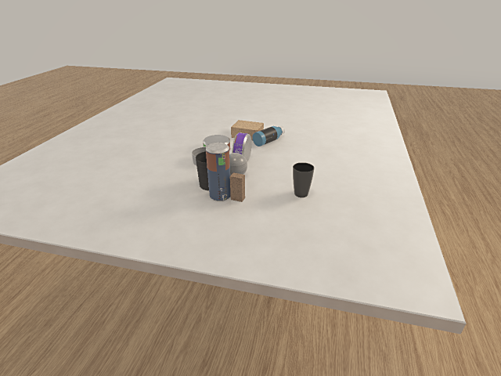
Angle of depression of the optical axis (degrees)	32
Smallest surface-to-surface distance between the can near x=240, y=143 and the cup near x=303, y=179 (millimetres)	174
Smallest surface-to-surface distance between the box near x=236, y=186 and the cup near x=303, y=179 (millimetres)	115
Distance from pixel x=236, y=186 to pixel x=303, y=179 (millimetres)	158
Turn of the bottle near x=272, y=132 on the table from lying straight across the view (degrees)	44
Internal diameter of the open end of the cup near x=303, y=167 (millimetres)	47
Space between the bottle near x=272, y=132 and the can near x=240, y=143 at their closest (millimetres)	64
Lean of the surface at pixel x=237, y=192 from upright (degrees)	0
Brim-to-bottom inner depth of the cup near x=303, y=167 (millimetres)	67
